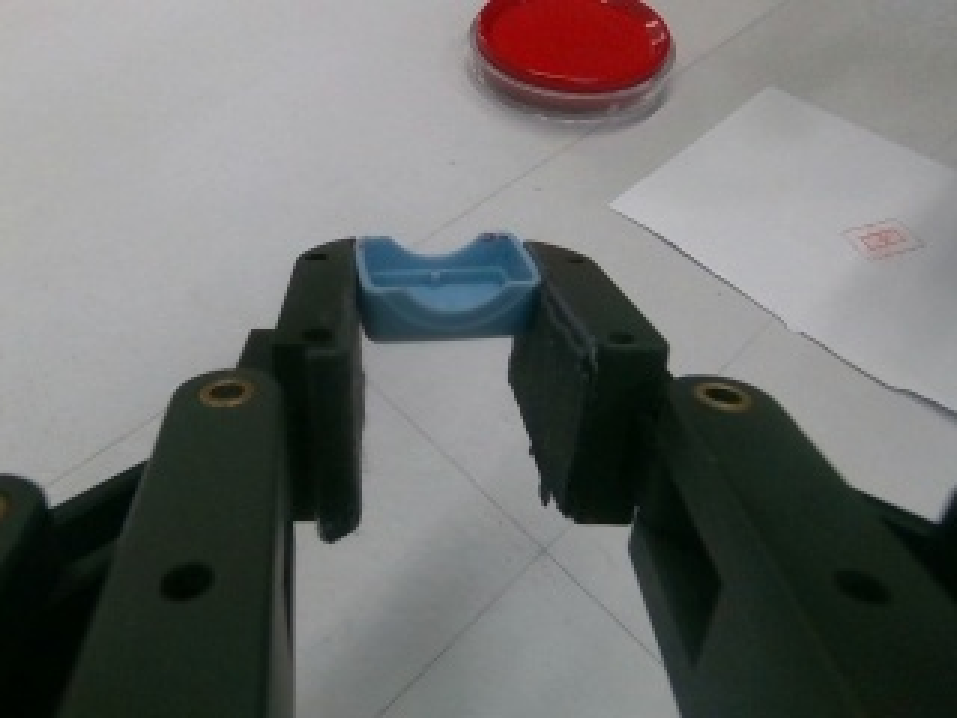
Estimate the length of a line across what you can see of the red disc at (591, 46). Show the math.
True size ≈ 7.5 cm
Endpoints: (479, 46), (671, 46)
Apparent size = 671 - 479 = 192 px
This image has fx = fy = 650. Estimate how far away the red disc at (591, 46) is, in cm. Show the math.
Distance = focal length * true size / apparent size = 650 * 7.5 / 192 = 25.4 cm
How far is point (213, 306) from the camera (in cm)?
19.3
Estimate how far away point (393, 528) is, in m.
0.15
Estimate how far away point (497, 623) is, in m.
0.14
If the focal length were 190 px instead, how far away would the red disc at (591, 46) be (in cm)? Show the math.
Distance = focal length * true size / apparent size = 190 * 7.5 / 192 = 7.4 cm
